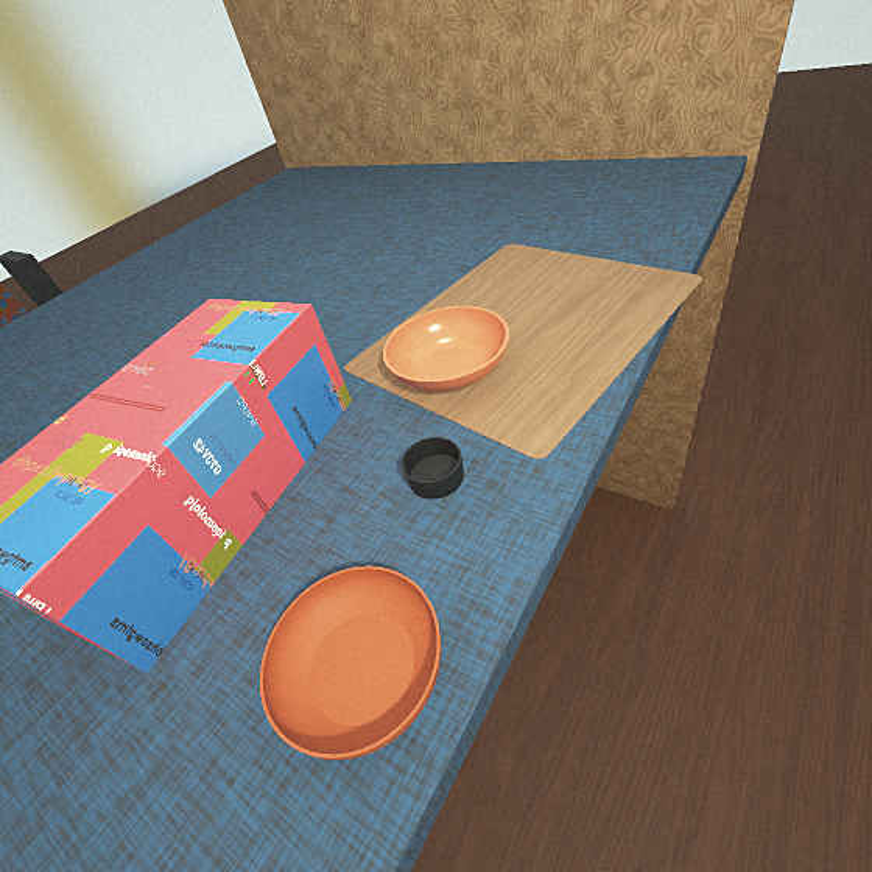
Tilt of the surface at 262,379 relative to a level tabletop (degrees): 90 degrees
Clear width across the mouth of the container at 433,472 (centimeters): 4.0 cm
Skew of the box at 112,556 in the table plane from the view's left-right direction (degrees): 66 degrees
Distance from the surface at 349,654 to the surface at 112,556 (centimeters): 13.7 cm
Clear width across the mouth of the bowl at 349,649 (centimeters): 9.2 cm
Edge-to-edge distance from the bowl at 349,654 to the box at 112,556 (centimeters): 7.9 cm
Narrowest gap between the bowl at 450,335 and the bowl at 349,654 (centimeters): 15.9 cm
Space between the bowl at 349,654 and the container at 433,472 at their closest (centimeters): 6.8 cm
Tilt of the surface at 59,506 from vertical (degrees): 90 degrees
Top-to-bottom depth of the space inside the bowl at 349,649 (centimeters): 2.2 cm
